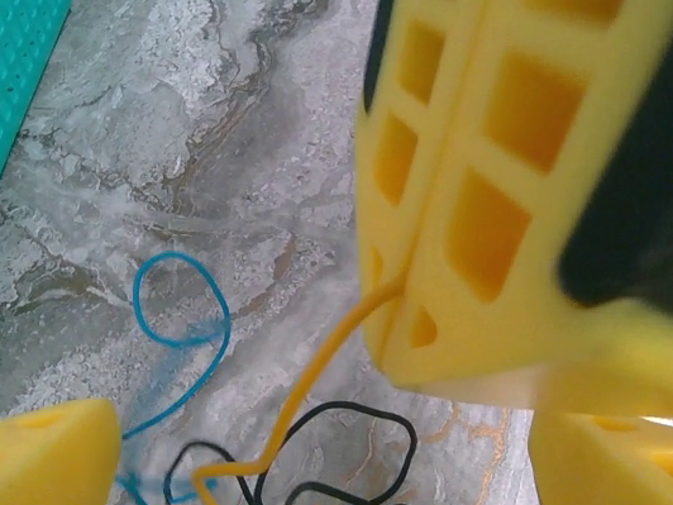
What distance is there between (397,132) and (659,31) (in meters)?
0.04

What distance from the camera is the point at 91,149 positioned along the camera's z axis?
217mm

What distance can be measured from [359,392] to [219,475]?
49mm

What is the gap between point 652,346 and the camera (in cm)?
3.4

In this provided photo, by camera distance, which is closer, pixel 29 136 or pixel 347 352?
pixel 347 352

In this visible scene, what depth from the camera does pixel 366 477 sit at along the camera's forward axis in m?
0.15

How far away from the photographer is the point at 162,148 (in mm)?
215

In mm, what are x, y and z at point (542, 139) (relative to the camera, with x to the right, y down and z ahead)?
(18, -10, 43)

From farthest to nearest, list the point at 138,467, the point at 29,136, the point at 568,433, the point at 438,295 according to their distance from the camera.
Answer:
the point at 29,136 > the point at 138,467 > the point at 568,433 > the point at 438,295

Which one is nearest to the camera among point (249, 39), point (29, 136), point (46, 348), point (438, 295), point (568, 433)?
point (438, 295)

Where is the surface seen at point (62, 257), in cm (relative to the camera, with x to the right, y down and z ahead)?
(-10.7, 0.2, 18.9)

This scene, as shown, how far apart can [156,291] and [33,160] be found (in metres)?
0.10

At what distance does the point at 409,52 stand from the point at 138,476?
14.6cm

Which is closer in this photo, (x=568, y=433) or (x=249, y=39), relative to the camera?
(x=568, y=433)

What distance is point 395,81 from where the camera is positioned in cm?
6.1

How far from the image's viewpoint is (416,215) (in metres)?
0.06

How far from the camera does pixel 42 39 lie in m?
0.23

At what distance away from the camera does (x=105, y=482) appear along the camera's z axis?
8.9 centimetres

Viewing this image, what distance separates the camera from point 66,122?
0.742 feet

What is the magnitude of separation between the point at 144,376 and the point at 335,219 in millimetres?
88

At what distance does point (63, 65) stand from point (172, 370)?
18.1cm

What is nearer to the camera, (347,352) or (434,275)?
(434,275)

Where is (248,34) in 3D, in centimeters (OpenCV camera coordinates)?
(-4.5, -11.2, 25.1)
